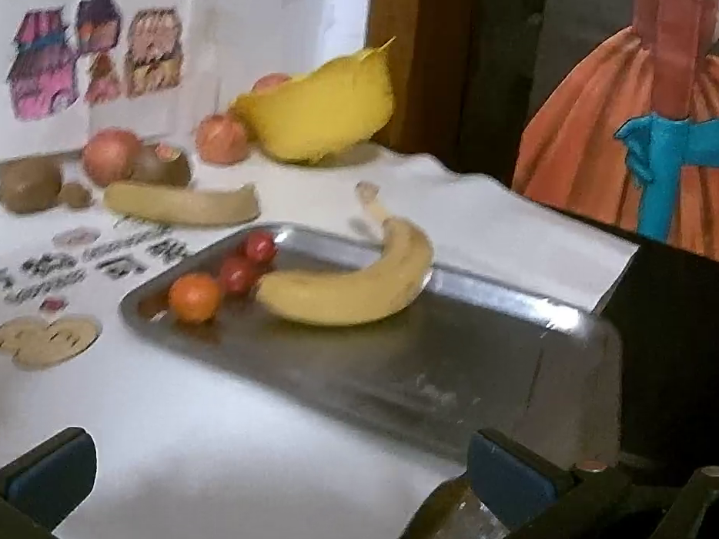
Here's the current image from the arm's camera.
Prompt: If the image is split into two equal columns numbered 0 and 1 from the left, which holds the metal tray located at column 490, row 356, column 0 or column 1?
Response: column 1

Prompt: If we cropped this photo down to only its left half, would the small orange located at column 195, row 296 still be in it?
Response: yes

